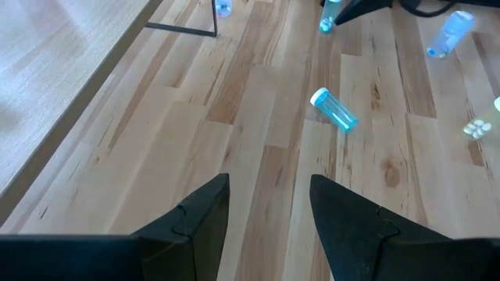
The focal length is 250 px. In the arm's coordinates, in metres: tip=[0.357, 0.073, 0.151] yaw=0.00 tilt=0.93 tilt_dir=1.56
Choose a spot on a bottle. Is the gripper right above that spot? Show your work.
Bottle: pixel (458, 23)
Where the gripper would land: (261, 255)
Offset right in the image ≈ 0.287 m
Offset up in the image ≈ 0.295 m
Image right, in the arm's axes = (cos(yaw), sin(yaw)) = (cos(0.00), sin(0.00)) = (1.000, 0.000)
Image up, in the arm's axes = (-sin(yaw), cos(yaw)) = (0.000, 1.000)
Move = offset right × image right + offset up × image up = 0.287 × (1.000, 0.000) + 0.295 × (0.000, 1.000) = (0.287, 0.295) m
Goal = tip + move = (0.357, 0.073) + (0.287, 0.295) = (0.644, 0.368) m
Distance to move = √(0.287² + 0.295²) = 0.412 m
Lined up (within 0.02 m)? 0.412 ≥ 0.02, so no
